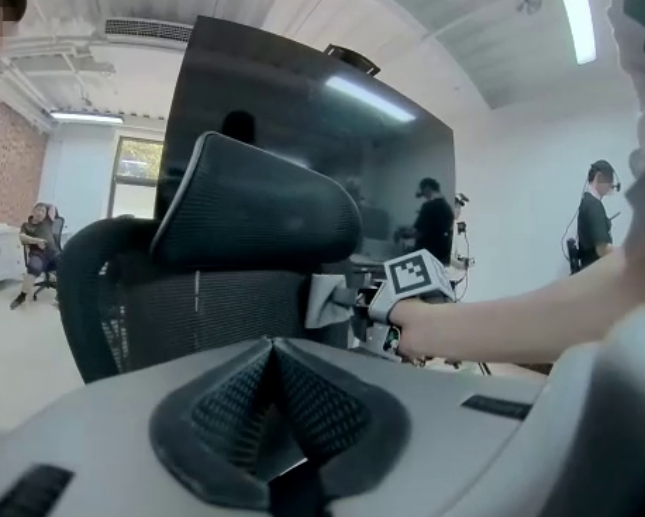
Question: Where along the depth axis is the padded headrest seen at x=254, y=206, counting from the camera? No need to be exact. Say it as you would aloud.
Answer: Thirty-four centimetres.

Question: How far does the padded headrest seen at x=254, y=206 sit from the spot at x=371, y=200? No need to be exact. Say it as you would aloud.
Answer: Seventy-seven centimetres.

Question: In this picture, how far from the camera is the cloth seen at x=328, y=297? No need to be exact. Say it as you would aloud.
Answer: Forty-two centimetres.

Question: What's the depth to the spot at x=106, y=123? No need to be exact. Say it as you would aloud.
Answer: One hundred eighty-three centimetres.

